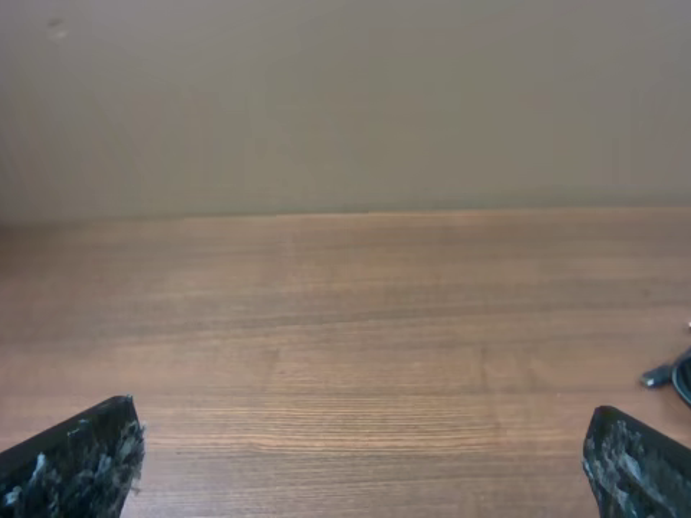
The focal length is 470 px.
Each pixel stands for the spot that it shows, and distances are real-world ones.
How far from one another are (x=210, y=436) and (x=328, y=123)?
400 millimetres

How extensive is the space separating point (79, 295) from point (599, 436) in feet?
1.681

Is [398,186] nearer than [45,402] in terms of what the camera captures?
No

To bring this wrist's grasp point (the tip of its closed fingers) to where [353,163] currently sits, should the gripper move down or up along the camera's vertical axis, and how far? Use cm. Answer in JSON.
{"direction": "up", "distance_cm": 15.8}

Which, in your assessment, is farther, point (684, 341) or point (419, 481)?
point (684, 341)

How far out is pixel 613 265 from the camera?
46.6cm

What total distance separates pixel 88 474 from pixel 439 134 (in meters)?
0.560

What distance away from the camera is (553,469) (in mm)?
272

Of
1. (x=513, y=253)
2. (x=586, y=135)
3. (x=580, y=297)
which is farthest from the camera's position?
(x=586, y=135)

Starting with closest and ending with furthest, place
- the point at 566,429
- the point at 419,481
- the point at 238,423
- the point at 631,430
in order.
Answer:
the point at 631,430 < the point at 419,481 < the point at 566,429 < the point at 238,423

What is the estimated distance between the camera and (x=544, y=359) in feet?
1.166

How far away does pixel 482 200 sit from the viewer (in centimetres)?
61.8

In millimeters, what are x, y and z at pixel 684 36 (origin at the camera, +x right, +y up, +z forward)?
(387, 254, 508)

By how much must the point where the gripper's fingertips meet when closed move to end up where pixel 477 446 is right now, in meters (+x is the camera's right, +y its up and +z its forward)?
(0.080, -0.085, 0.196)

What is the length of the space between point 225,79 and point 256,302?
11.36 inches

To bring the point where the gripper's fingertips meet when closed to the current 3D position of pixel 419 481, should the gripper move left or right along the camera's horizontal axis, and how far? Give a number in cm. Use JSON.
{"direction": "right", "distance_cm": 4.0}

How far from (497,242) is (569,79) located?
0.706ft

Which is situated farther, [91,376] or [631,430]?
[91,376]

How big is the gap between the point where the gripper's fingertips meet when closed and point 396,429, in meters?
0.230

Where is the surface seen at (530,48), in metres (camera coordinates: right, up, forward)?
(0.214, 0.244, 0.526)

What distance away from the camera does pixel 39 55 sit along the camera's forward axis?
22.40 inches

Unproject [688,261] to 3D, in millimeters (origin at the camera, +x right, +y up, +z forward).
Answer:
(358, -2, 465)

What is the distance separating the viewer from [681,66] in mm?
523

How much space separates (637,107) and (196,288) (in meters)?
0.555

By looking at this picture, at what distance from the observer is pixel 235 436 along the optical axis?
314 millimetres

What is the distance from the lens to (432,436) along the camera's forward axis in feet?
0.985

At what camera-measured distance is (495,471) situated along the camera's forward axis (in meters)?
0.275
